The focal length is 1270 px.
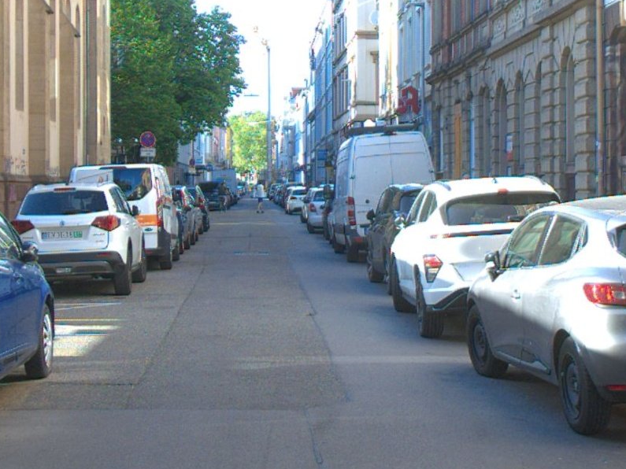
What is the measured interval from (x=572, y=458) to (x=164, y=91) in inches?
1983

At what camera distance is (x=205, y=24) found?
221 ft

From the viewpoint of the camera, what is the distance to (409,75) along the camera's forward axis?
48.4m

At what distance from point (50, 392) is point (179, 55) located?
193 ft

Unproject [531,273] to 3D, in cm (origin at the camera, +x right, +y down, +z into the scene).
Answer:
(162, 28, 952)

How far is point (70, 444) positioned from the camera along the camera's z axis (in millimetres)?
7531

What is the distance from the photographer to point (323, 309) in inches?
635

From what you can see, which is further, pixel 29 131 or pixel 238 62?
pixel 238 62

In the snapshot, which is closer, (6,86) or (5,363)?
(5,363)

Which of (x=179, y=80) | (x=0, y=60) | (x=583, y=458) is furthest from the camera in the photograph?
(x=179, y=80)

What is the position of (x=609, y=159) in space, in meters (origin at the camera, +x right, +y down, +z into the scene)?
(4.97, -1.20, 21.38)

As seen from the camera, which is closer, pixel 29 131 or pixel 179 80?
pixel 29 131

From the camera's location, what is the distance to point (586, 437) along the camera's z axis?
8.05 m

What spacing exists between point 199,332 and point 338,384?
3.64 m

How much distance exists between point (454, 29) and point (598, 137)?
1641 cm

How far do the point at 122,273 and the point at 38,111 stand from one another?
64.7ft

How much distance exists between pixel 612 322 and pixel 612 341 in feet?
0.39

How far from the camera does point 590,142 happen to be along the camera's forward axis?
21729 mm

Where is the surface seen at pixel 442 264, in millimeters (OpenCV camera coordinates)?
(1325, 295, 13083)

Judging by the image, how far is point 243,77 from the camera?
68.0m

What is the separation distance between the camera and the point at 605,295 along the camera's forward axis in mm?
8080

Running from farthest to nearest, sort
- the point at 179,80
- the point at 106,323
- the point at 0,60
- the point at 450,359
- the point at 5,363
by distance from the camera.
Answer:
the point at 179,80, the point at 0,60, the point at 106,323, the point at 450,359, the point at 5,363

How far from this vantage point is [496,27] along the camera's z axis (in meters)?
31.1
